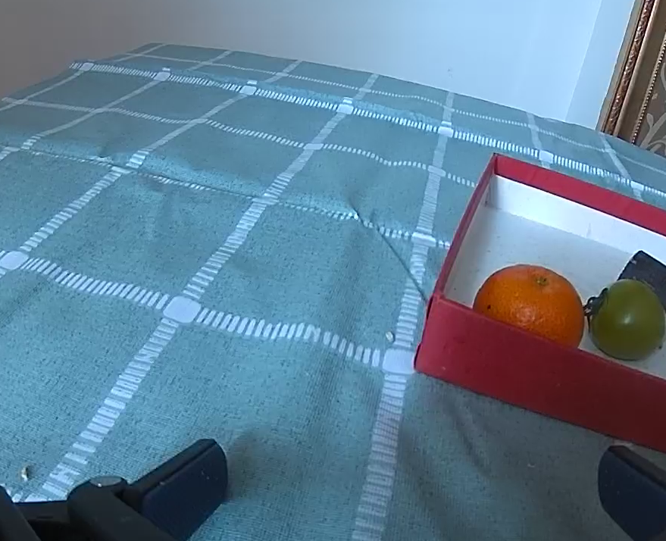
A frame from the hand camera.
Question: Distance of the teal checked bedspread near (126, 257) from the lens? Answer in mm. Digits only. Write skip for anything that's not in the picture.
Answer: 240

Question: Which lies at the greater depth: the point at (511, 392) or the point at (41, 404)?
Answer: point at (511, 392)

